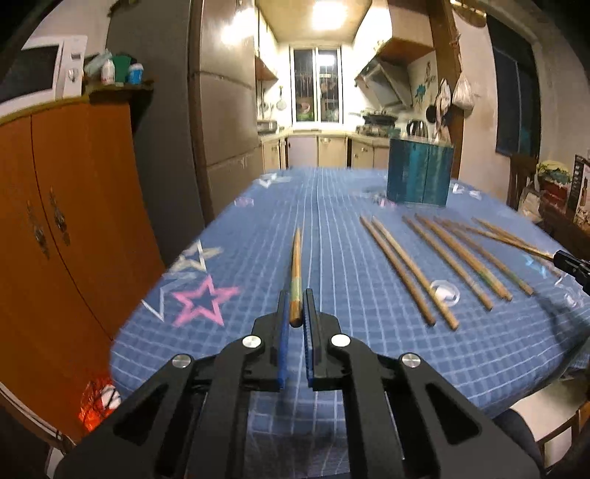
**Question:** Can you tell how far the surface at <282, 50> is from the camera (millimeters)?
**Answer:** approx. 2516 mm

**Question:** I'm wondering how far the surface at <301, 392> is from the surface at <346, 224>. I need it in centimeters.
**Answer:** approx. 28.0 cm

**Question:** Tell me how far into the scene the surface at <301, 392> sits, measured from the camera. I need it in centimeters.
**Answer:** approx. 13.6 cm

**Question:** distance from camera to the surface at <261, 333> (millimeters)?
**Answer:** approx. 84 mm

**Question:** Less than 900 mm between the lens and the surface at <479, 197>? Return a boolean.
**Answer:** true

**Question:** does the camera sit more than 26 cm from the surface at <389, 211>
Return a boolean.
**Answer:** true

